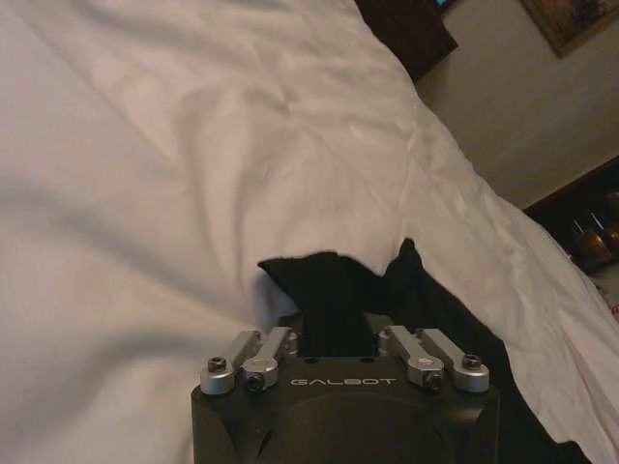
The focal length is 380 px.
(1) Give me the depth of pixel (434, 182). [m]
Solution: 0.74
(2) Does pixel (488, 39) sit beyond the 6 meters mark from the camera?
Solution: No.
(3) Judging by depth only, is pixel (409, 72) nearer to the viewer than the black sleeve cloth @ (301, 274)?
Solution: No.
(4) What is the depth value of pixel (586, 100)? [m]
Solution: 2.98
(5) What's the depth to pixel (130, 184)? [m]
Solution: 0.18
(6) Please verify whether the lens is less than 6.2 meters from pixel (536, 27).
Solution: Yes.
